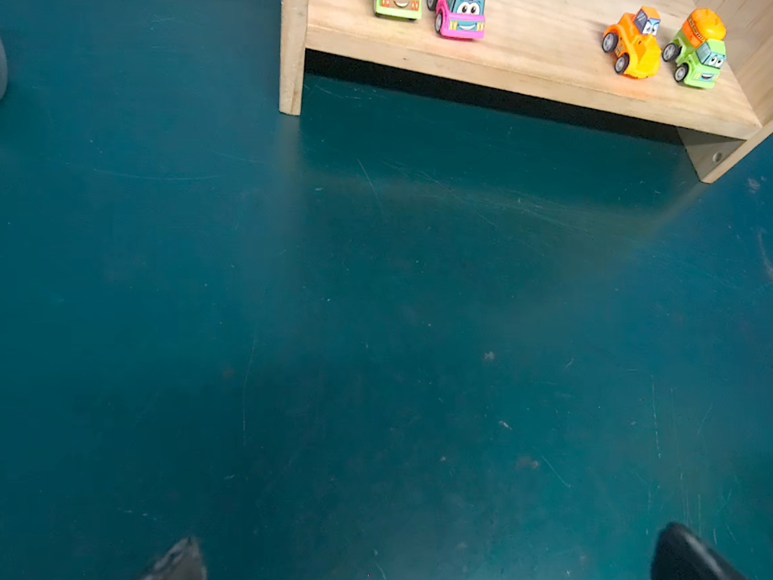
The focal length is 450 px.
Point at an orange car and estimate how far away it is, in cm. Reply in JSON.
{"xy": [632, 37], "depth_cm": 32.6}
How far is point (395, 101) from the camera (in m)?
0.343
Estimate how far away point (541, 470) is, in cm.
25.1
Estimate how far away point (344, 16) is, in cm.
26.8
